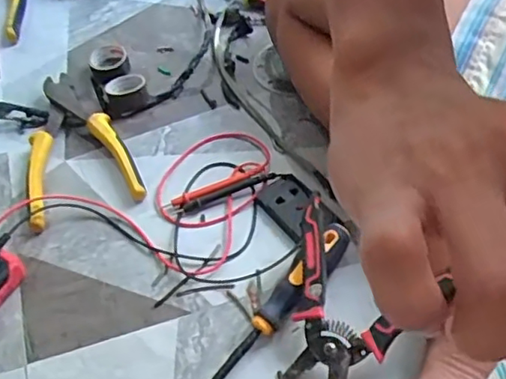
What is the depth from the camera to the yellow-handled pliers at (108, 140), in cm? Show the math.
Opposite edges: (44, 81), (44, 229)
True size across the line of sight ~ 14.8 cm
Size in the image = 229 - 81 = 148 px
Focal length ~ 590 px
Depth = focal length * true size / size in the image = 590 * 14.8 / 148 = 59.0 cm
